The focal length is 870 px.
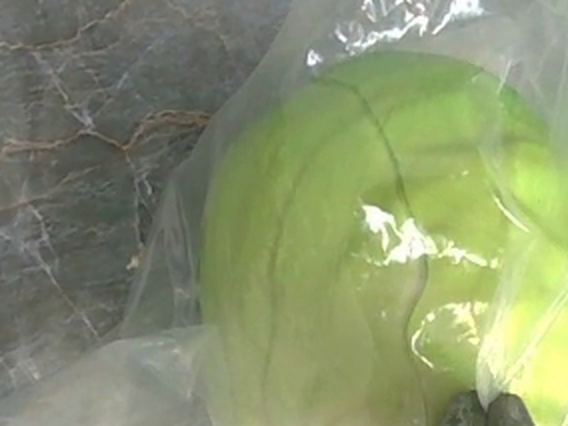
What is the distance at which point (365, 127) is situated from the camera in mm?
164

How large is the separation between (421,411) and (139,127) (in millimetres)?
97

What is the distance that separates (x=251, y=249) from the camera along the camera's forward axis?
0.561 ft

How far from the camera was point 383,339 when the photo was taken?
149 millimetres

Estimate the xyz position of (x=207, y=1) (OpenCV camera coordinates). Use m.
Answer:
(-0.016, -0.048, 0.213)

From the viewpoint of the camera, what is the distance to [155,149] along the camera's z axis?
0.21 metres

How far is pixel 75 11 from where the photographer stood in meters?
0.20

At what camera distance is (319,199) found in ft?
0.53

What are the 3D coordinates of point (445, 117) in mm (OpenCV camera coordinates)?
(30, -18, 162)

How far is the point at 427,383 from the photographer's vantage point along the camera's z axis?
0.479 ft

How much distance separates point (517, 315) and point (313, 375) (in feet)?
0.13

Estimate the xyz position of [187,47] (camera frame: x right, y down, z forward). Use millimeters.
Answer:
(-20, -37, 212)

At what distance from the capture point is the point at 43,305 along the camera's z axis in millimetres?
203

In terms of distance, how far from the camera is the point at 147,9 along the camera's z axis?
20.7 centimetres
